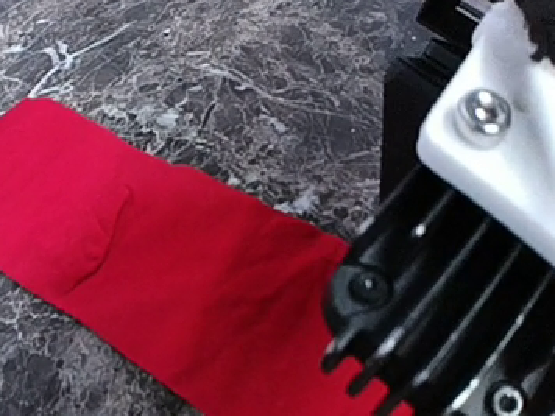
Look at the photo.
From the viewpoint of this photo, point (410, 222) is 63 mm away.
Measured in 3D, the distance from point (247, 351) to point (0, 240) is 113 mm.
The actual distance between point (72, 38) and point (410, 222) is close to 292 mm.
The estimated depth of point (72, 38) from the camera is 298 mm.
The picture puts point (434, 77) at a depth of 110 mm.
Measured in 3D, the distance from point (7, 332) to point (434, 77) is 169 mm.
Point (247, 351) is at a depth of 170 mm.
